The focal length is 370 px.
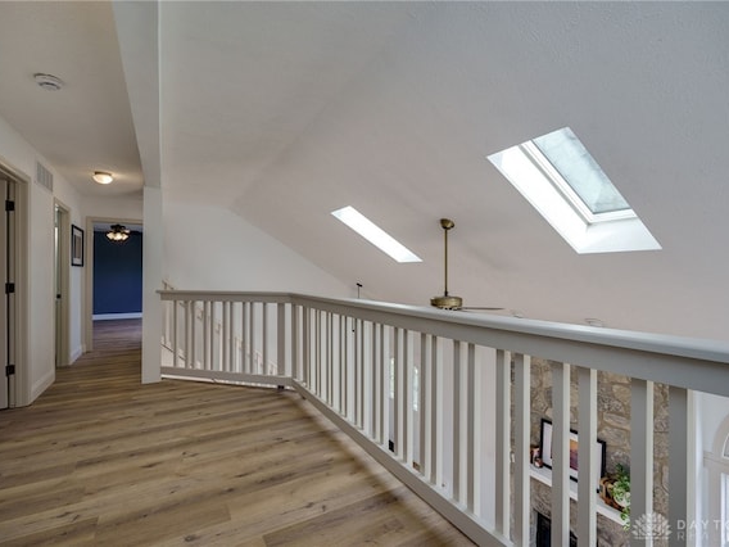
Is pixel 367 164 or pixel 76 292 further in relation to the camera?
pixel 76 292

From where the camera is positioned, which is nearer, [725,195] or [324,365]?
[725,195]

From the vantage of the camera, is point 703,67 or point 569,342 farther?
point 703,67

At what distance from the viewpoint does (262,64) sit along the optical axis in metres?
2.00

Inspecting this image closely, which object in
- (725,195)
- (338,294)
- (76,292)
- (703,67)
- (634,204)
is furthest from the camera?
(338,294)

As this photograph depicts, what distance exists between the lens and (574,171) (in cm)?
261

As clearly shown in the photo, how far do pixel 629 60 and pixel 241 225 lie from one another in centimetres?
521

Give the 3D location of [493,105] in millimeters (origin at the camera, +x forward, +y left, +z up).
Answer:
(2029, -707, 918)

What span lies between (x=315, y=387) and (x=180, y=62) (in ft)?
7.44

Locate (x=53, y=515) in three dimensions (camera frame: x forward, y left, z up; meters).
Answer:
(1.59, 1.34, -1.04)

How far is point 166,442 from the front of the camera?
7.50ft

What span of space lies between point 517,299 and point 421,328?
252 centimetres

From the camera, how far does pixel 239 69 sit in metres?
2.04

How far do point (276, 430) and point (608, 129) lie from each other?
8.49 ft

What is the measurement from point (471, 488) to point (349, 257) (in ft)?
13.4

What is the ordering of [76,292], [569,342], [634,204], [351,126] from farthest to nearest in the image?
[76,292] > [351,126] > [634,204] > [569,342]

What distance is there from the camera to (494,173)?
2.49 meters

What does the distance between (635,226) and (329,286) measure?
464 centimetres

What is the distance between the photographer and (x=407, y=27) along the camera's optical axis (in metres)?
1.77

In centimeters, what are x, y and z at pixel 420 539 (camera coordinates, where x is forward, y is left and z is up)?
(145, -22, -105)

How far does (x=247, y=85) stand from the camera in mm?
2190

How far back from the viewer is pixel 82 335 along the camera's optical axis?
5.10m

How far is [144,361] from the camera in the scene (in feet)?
11.6
